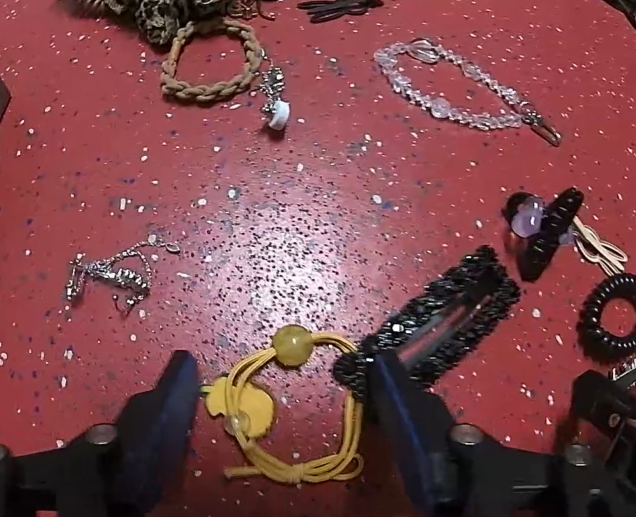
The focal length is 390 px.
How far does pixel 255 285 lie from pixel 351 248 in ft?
0.127

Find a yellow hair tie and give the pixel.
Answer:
(286, 407)

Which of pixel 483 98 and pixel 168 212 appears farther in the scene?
pixel 483 98

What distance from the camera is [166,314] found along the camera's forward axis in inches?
5.14

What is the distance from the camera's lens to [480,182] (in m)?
0.171

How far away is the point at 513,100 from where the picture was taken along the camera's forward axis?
19.5cm

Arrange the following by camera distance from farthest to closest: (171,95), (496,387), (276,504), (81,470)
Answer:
(171,95) > (496,387) > (276,504) > (81,470)

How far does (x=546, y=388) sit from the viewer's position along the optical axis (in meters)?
0.142

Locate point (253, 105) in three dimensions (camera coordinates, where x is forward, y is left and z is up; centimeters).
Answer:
(16.7, 2.8, 6.9)

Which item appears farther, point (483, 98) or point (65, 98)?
point (483, 98)

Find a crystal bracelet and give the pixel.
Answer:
(458, 90)

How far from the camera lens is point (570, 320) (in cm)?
15.4

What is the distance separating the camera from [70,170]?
14.3cm

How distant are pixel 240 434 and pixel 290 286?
2.17 inches

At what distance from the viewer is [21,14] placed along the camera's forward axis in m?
0.178

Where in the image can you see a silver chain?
[107, 274]

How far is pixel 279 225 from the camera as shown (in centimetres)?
14.8

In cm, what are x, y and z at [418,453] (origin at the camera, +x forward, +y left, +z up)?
(7.6, -2.3, -4.2)

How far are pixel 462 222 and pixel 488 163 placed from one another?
0.040 metres

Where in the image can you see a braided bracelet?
(210, 71)

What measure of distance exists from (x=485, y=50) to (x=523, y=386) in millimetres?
199

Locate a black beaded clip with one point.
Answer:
(432, 324)
